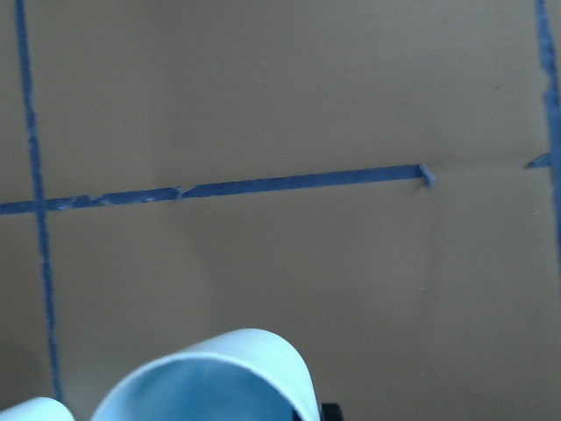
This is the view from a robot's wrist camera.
The distance from the camera to the spot at pixel (305, 250) is 0.298 m.
Between the spot at pixel (109, 124) and the spot at pixel (509, 115), the more distant from the lens is the spot at pixel (109, 124).
The spot at pixel (524, 208) lies at a distance from the spot at pixel (147, 131) of about 0.279 m.
Going straight from the spot at pixel (392, 51) to the spot at pixel (509, 115) covers 0.091 m.
The distance from the camera to the spot at pixel (392, 51) is 0.286 m.
The camera is separated from the spot at pixel (147, 131) by 0.314 m.
